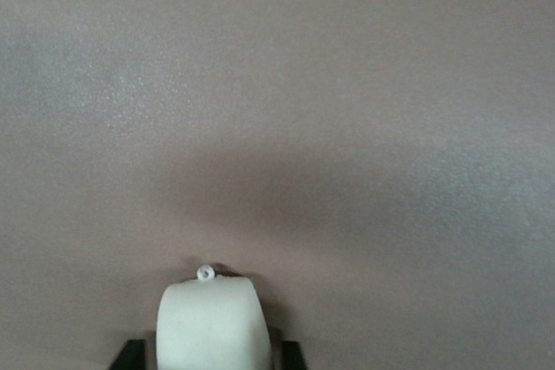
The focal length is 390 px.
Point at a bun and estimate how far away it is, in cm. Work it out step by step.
Position in the image: (215, 368)
Endpoints: (156, 365), (272, 354)
Size in the image = sqrt((272 - 156)^2 + (365 - 354)^2) = 117 px
Actual size ≈ 3.8 cm
Depth = focal length * actual size / size in the image = 390 * 3.8 / 117 = 12.7 cm
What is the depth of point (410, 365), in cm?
16.0
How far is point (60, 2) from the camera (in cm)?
13.4
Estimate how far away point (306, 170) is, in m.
0.144
